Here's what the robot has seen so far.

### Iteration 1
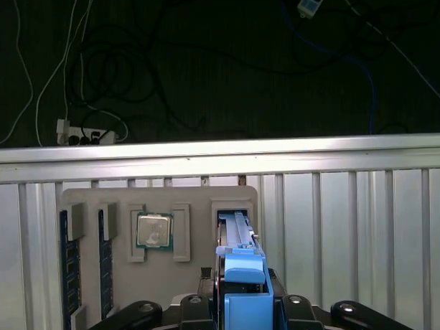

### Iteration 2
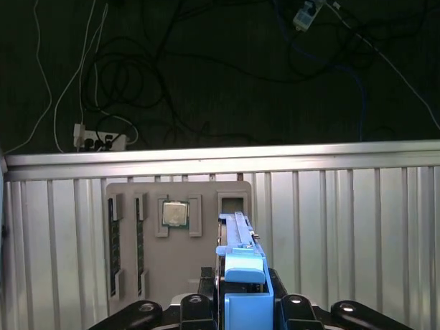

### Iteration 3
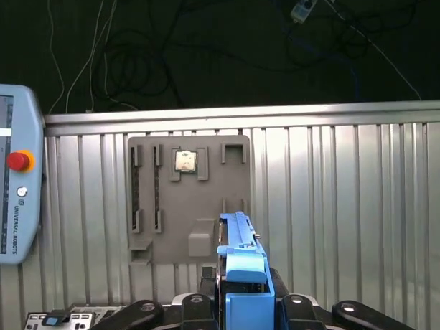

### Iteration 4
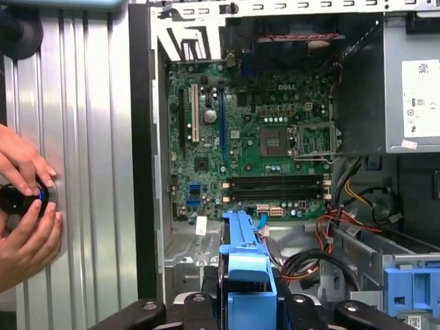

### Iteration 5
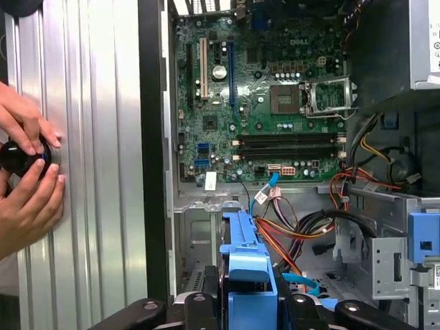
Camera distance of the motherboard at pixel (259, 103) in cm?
around 42.0 cm
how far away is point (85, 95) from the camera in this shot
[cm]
around 44.6 cm
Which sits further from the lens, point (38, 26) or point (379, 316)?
point (38, 26)
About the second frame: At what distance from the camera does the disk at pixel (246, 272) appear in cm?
around 12.7 cm
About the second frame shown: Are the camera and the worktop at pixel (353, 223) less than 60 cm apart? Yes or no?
yes
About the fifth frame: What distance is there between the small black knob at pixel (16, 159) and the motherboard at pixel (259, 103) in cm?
around 35.8 cm
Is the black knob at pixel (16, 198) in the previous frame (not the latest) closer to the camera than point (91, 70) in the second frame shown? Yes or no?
yes
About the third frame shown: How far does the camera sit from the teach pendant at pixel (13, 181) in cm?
around 46.1 cm
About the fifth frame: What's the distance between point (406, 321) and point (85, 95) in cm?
around 50.7 cm
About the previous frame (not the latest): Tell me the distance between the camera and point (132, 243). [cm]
around 46.0 cm
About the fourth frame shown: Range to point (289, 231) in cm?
around 44.6 cm
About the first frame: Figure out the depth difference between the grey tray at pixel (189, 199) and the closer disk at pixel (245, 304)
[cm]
around 18.5 cm
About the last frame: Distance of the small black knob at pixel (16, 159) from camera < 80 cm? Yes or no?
yes
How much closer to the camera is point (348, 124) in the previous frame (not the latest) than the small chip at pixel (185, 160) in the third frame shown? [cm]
9.1 cm
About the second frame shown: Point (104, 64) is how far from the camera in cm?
around 125.1 cm
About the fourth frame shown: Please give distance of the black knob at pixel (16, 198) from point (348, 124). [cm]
around 48.8 cm
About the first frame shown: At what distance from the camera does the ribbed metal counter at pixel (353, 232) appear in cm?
around 30.5 cm
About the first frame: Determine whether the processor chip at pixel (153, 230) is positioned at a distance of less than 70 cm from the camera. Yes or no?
yes
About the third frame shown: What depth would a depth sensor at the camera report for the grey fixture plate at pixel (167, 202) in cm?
around 48.5 cm
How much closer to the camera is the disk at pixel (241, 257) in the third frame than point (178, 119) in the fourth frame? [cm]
30.3 cm
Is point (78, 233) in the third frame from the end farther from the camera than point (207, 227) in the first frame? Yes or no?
yes
